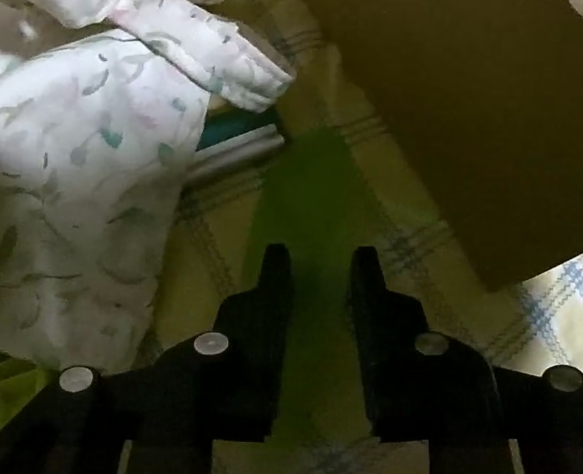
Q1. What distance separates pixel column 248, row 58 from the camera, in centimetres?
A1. 11.2cm.

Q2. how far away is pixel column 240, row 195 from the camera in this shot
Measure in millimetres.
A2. 144mm.

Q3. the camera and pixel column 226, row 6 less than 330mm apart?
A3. Yes.

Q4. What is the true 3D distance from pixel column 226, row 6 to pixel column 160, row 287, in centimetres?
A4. 12.2cm.

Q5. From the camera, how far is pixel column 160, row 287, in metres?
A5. 0.130m.

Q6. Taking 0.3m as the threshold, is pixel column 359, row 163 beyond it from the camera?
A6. No.

